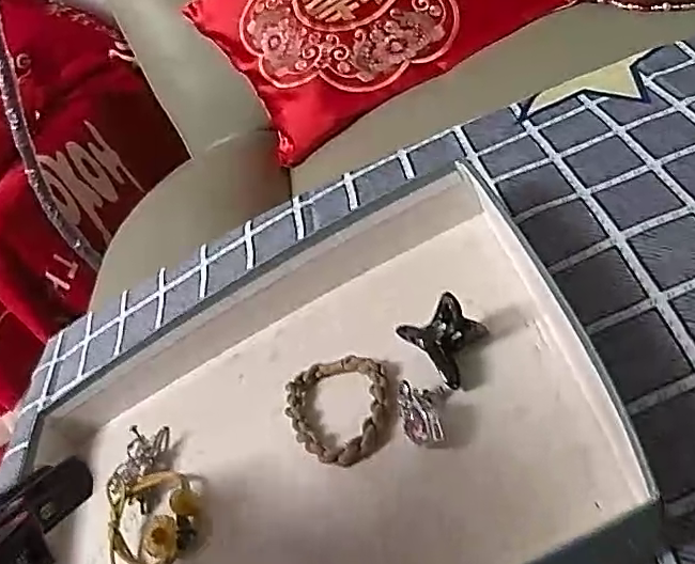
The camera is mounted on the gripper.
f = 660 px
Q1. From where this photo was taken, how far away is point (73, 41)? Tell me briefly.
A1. About 134.3 cm from the camera.

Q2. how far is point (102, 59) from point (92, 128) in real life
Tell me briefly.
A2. About 28.3 cm apart.

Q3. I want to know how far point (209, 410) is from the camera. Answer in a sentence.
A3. Its depth is about 32.6 cm.

